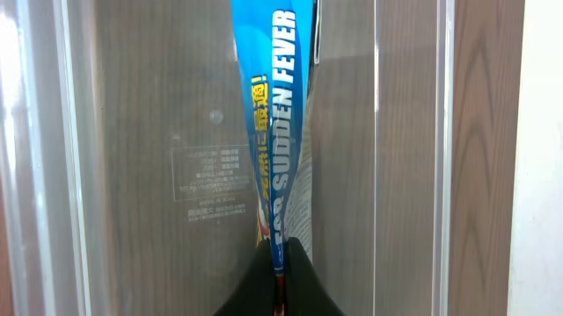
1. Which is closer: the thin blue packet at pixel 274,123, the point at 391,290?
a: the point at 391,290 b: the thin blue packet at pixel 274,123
b: the thin blue packet at pixel 274,123
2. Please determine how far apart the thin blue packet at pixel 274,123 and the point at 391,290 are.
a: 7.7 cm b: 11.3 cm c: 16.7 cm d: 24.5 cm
d: 24.5 cm
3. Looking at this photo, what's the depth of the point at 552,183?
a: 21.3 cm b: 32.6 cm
b: 32.6 cm
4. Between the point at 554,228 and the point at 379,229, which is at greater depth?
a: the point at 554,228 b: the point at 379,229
a: the point at 554,228
